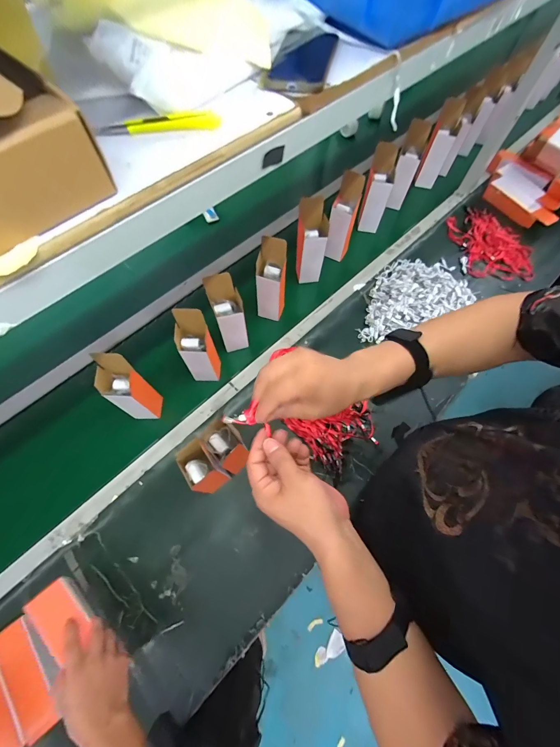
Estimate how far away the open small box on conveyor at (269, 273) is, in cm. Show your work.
Edges: (272, 237), (268, 319)
Physical size ≈ 21.9 cm
Size in the image = √((272 − 268)² + (319 − 237)²) = 82 px
Focal length ≈ 300 px
Depth = focal length × physical size / size in the image = 300 × 21.9 / 82 = 80.1 cm
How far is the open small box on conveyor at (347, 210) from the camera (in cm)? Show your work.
Edges: (355, 171), (332, 260)
Physical size ≈ 27.3 cm
Size in the image = √((355 − 332)² + (260 − 171)²) = 92 px
Depth = focal length × physical size / size in the image = 300 × 27.3 / 92 = 89.0 cm
